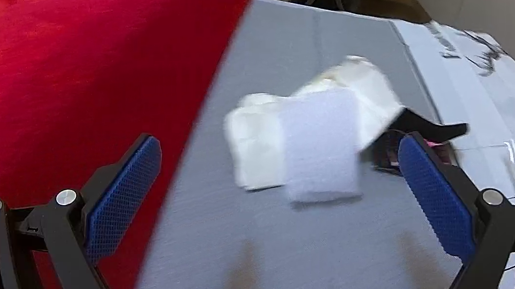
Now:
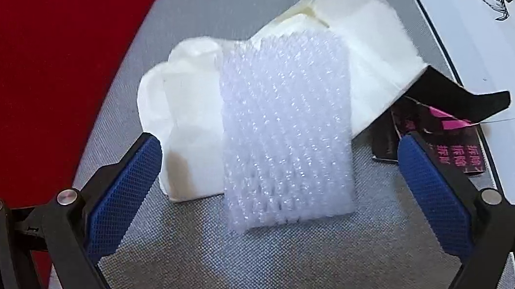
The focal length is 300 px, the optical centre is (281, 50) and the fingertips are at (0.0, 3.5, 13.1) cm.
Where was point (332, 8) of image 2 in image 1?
[347, 74]
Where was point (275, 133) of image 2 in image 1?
[313, 148]
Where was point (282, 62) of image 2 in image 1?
[316, 107]
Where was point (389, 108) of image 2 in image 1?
[384, 134]
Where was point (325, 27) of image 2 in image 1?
[343, 87]
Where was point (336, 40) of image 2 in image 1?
[350, 94]
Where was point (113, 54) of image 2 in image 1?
[192, 104]
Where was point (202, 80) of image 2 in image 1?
[268, 118]
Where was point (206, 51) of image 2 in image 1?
[266, 102]
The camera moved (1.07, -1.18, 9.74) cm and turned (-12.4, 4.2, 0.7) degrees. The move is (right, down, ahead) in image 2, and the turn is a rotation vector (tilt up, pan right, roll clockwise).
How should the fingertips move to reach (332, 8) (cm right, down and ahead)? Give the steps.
Match in image 1: (347, 74)
Lens distortion: small
Without the rotation = (347, 74) rotated by (12.4, -4.2, -0.7) degrees = (324, 8)
Parallax in x = 324 - 332 = -8 px, too small to triangulate
Estimated depth: about 15.7 cm
Right of the camera = (x - centre x) * depth / focal length = (332 - 281) * 15.7 / 300 = 2.7 cm
Down from the camera = (y - centre y) * depth / focal length = (8 - 50) * 15.7 / 300 = -2.2 cm
Offset = (right, down, depth) - fingertips = (2.7, -2.2, 15.7) - (0.0, 3.5, 13.1) = (2.7, -5.7, 2.6) cm
Would closing now pinch that exact spot? no
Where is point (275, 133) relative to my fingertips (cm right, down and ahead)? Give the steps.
Match in image 1: (313, 148)
Lens distortion: too large to triangulate
Estimated depth: about 12.6 cm
Right of the camera = (x - centre x) * depth / focal length = (275 - 281) * 12.6 / 300 = -0.3 cm
Down from the camera = (y - centre y) * depth / focal length = (133 - 50) * 12.6 / 300 = 3.5 cm
Offset = (right, down, depth) - fingertips = (-0.3, 3.5, 12.6) - (0.0, 3.5, 13.1) = (-0.3, 0.0, -0.5) cm
Would closing now pinch that exact spot? yes
